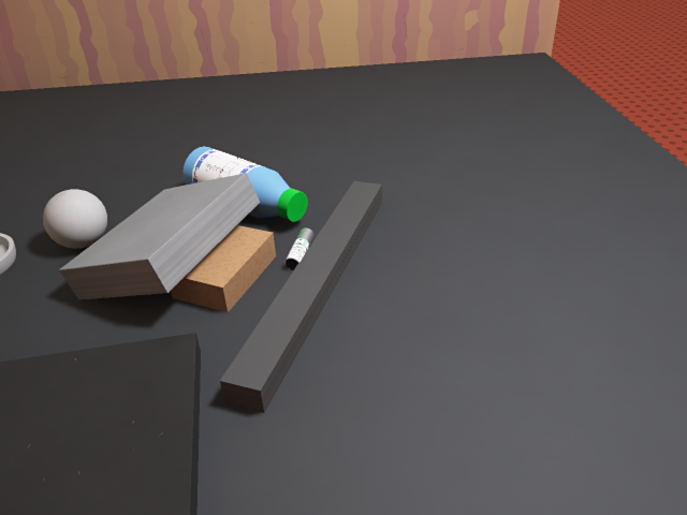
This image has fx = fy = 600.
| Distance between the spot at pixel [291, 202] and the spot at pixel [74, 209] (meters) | 0.199 |
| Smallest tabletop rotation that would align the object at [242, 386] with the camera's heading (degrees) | 21 |
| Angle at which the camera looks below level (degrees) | 35 |
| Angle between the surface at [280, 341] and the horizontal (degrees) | 1 |
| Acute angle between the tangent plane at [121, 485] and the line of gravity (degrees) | 90 |
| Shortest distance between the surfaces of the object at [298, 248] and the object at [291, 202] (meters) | 0.015 |
